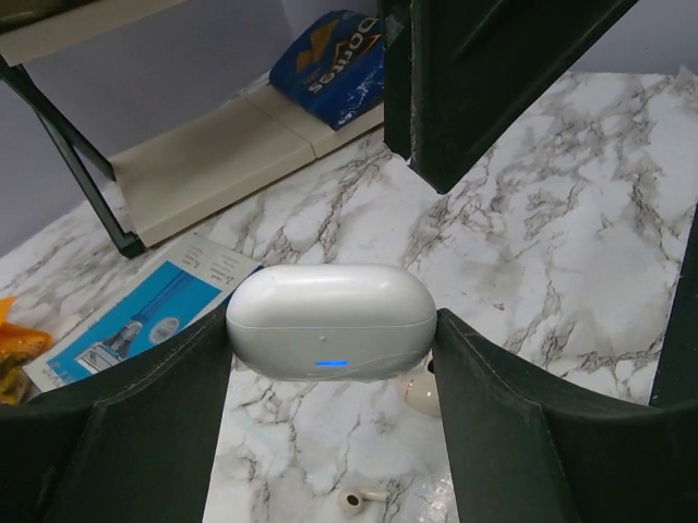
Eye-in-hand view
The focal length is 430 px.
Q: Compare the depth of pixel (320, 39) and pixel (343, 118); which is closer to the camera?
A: pixel (343, 118)
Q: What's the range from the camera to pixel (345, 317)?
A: Its depth is about 12.5 centimeters.
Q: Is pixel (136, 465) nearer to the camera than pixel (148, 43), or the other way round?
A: Pretty sure it's pixel (136, 465).
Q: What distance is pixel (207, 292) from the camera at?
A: It's about 37.7 centimeters away.
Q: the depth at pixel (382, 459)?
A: Pixel (382, 459) sits about 27.6 centimeters away.
